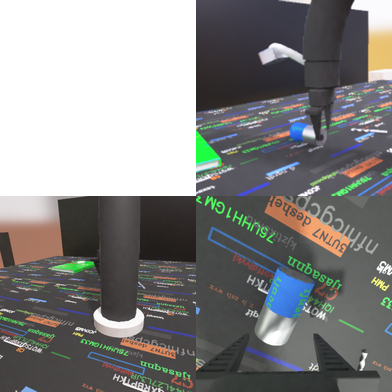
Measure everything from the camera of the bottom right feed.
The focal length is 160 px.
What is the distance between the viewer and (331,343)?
0.571 ft

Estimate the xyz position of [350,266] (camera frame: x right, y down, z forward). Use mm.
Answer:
(53, -26, 145)

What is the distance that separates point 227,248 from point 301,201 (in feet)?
0.243

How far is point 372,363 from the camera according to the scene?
0.184m

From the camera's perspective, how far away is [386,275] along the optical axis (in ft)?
0.487

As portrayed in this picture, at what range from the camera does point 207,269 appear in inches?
5.70

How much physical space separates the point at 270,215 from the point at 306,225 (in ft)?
0.099

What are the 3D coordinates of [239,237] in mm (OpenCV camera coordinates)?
(-46, -48, 136)

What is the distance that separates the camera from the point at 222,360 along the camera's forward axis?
11.0cm

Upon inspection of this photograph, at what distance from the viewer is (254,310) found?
0.159m

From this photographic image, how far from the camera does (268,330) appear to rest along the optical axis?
0.427ft

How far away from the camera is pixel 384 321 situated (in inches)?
6.51

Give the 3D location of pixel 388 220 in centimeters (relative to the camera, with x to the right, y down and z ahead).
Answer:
(8.0, -6.2, 13.2)

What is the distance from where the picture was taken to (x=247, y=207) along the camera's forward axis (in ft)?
0.420

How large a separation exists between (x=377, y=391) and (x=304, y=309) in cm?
15.1
